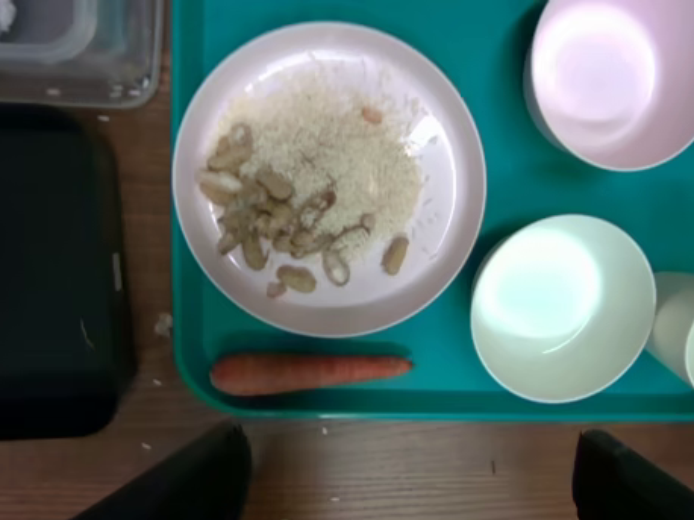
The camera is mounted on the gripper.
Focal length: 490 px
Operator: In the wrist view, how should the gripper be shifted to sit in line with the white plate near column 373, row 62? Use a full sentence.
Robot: Aiming the tool tip at the white plate near column 373, row 62 without moving forward requires 2.4 cm left and 5.6 cm up.
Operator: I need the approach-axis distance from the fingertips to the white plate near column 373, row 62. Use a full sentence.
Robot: Measured along the approach axis, the fingertips are short of the white plate near column 373, row 62 by 25.2 cm.
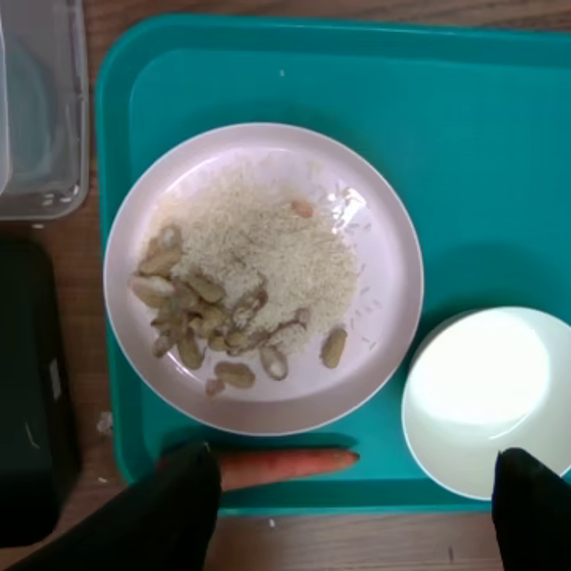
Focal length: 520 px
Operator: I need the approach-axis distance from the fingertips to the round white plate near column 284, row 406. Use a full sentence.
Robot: Measured along the approach axis, the fingertips are short of the round white plate near column 284, row 406 by 19.0 cm.
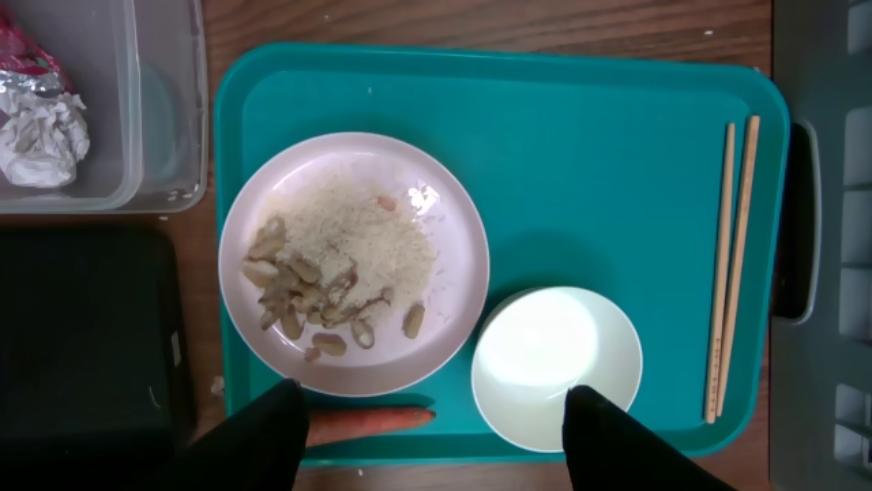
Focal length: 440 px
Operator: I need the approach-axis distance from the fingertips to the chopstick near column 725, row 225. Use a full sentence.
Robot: Measured along the approach axis, the fingertips are short of the chopstick near column 725, row 225 by 24.2 cm.
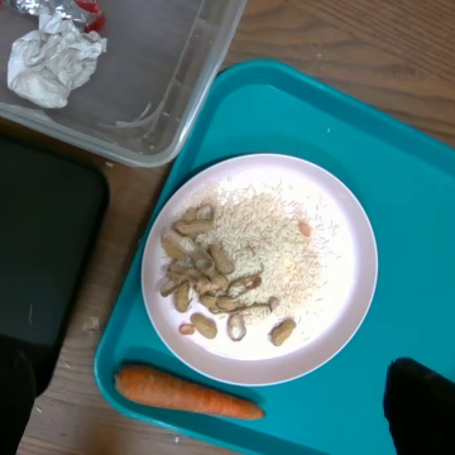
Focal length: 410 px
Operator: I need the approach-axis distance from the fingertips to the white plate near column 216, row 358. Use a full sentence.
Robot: Measured along the approach axis, the fingertips are short of the white plate near column 216, row 358 by 18.7 cm.
